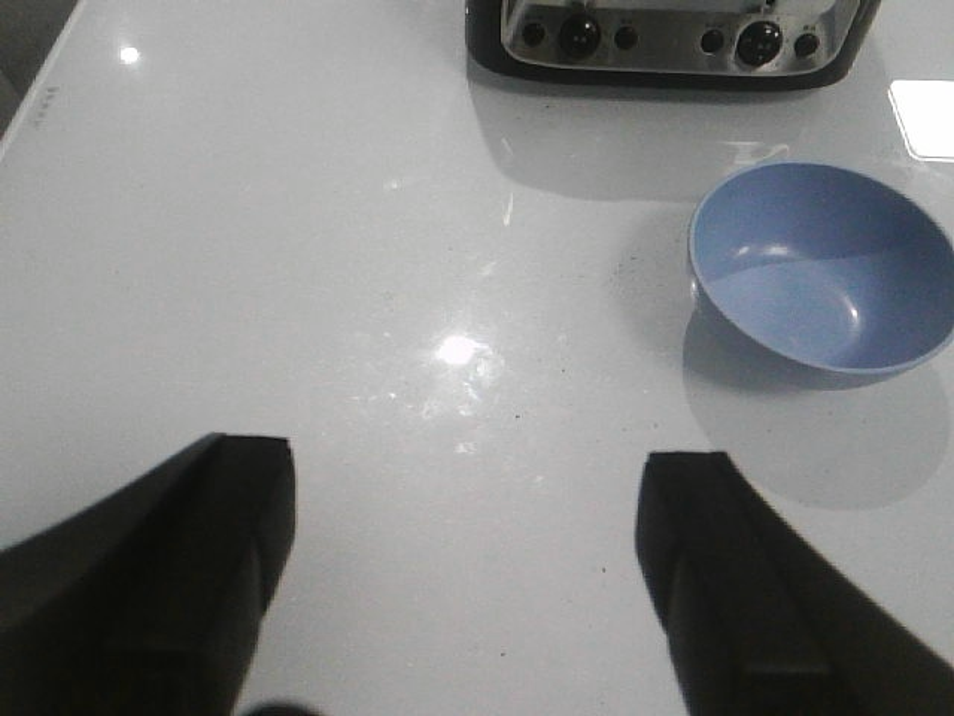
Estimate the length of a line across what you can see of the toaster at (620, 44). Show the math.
Physical span ≈ 25.5 cm
Edge pixels: (468, 44), (860, 44)
Apparent span = 860 - 468 = 392 px
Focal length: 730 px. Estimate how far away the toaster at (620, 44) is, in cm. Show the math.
Depth = focal length * physical span / apparent span = 730 * 25.5 / 392 = 47.5 cm
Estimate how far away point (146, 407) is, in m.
0.388
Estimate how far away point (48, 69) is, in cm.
53.8
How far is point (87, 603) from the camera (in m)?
0.073
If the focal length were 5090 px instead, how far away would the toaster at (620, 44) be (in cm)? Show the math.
Depth = focal length * physical span / apparent span = 5090 * 25.5 / 392 = 331.1 cm
